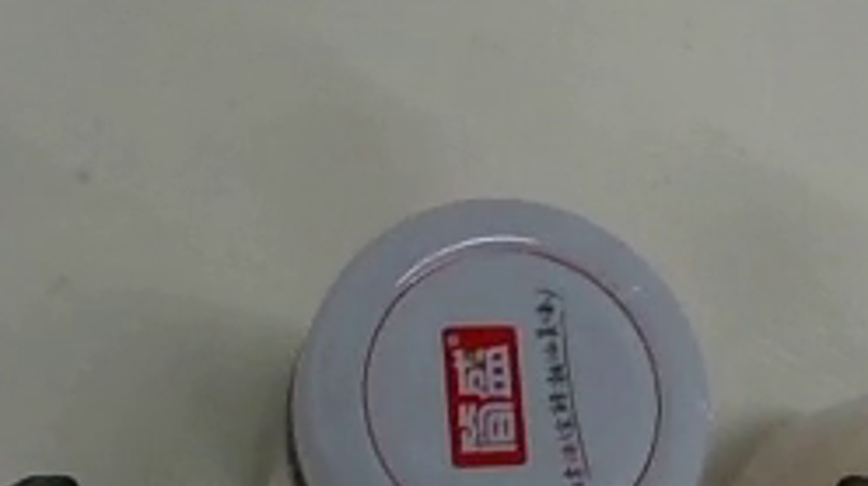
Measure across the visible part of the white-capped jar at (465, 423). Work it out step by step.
Real size ≈ 6.1 cm
Endpoints: (291, 380), (699, 482)
Size in the image = √((699 - 291)² + (482 - 380)²) = 421 px
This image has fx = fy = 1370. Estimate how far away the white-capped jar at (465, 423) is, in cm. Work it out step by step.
Distance from the camera = focal length · real size / size in the image = 1370 · 6.1 / 421 = 19.9 cm
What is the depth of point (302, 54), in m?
0.306
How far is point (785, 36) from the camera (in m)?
0.338
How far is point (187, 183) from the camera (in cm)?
29.3
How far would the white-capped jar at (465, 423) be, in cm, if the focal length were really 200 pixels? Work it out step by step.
Distance from the camera = focal length · real size / size in the image = 200 · 6.1 / 421 = 2.9 cm
